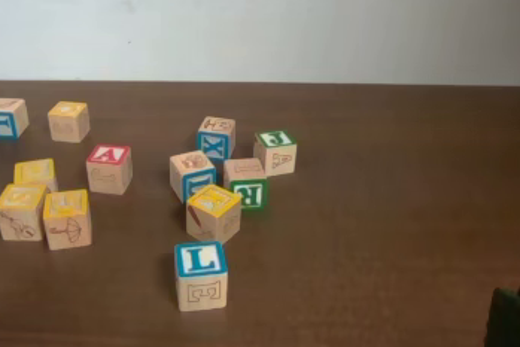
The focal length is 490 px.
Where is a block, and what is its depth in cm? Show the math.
Pixel: (201, 258)
Opposite edges: (200, 243), (203, 309)
Size in pixels = √((203 − 200)² + (309 − 243)²) = 66 px
Physical size ≈ 4.1 cm
Distance from the camera = focal length × physical size ÷ size in pixels = 490 × 4.1 ÷ 66 = 30.4 cm
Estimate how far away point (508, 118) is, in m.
0.555
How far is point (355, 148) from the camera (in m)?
0.490
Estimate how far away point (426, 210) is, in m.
0.400
